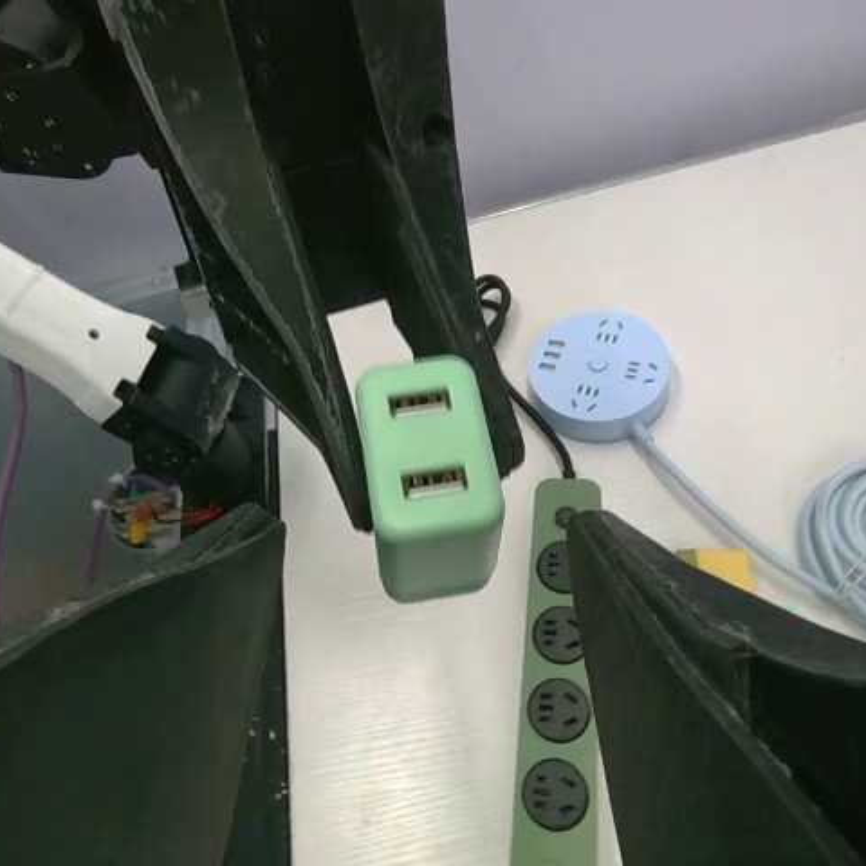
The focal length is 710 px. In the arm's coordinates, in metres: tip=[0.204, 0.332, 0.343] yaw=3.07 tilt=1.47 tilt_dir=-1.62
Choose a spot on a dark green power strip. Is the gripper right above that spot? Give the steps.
Dark green power strip: at (558, 722)
Going straight down, the gripper lands at: (423, 516)
Offset right in the picture ≈ 0.010 m
Offset up in the picture ≈ 0.023 m (as if seen from straight overhead; perspective puts the point's pixel below the landing spot)
Picture right, in the arm's axes = (cos(yaw), sin(yaw)) = (cos(3.07), sin(3.07)) = (-0.997, 0.072)
Picture up, in the arm's axes = (-sin(yaw), cos(yaw)) = (-0.072, -0.997)
Move = offset right · picture right + offset up · picture up = 0.010 · (-0.997, 0.072) + 0.023 · (-0.072, -0.997) = (-0.012, -0.022) m
New position = tip + move = (0.204, 0.332) + (-0.012, -0.022) = (0.192, 0.310) m
Length of the move = √((-0.012)² + (-0.022)²) = 0.025 m
Lined up (within 0.02 m)? 0.025 ≥ 0.02, so no
